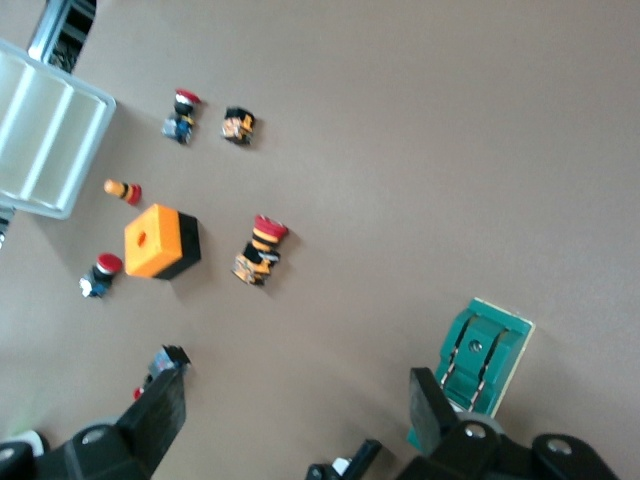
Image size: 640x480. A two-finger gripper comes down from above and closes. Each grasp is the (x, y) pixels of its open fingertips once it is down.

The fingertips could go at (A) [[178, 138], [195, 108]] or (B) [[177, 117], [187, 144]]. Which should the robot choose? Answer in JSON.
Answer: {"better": "B", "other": "too_narrow"}

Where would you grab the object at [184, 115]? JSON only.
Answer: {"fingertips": [[172, 143], [196, 93]]}

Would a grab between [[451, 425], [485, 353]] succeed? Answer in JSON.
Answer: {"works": false, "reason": "finger_hits_object"}

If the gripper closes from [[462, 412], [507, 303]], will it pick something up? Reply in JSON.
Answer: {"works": true}

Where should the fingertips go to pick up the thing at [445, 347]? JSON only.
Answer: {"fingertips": [[442, 337], [527, 380]]}

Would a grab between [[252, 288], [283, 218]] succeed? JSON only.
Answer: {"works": true}

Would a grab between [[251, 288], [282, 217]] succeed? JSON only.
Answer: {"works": true}

